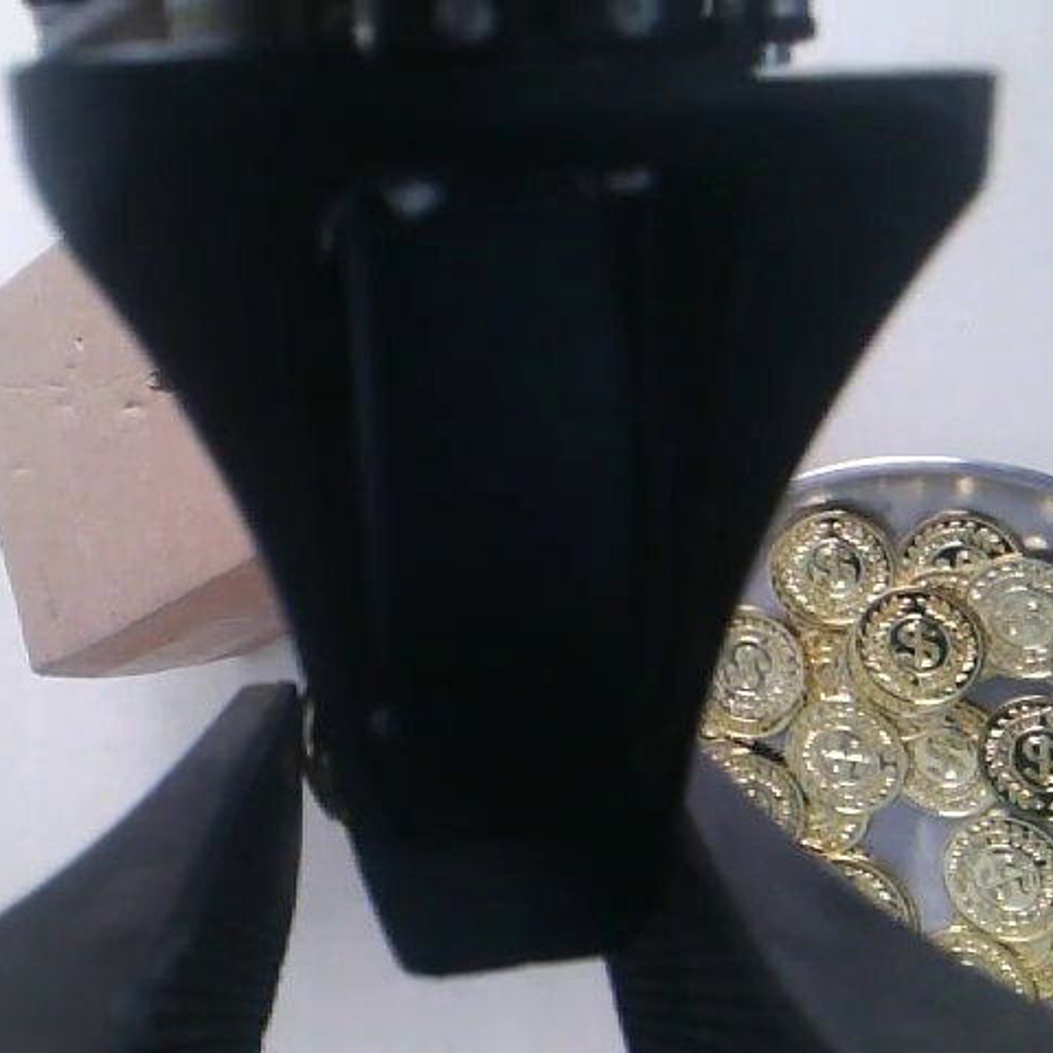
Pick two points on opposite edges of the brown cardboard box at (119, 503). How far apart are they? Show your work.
Actual size: about 14.8 cm
Endpoints: (54, 248), (162, 667)
Apparent size = sqrt((162 - 54)^2 + (667 - 248)^2) = 433 px
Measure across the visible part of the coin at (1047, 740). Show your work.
Actual size: about 3.3 cm
Endpoints: (1047, 698), (1047, 819)
Apparent size = 819 - 698 = 121 px
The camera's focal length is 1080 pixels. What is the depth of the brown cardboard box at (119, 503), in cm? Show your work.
Distance from the camera = focal length * actual size / apparent size = 1080 * 14.8 / 433 = 36.9 cm
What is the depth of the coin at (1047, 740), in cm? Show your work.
Distance from the camera = focal length * actual size / apparent size = 1080 * 3.3 / 121 = 29.5 cm
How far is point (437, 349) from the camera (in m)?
0.064
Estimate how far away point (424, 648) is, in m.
0.074
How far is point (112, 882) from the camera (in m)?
0.077
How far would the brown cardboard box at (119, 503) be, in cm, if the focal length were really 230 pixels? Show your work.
Distance from the camera = focal length * actual size / apparent size = 230 * 14.8 / 433 = 7.9 cm
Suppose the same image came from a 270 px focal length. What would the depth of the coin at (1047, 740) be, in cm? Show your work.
Distance from the camera = focal length * actual size / apparent size = 270 * 3.3 / 121 = 7.4 cm
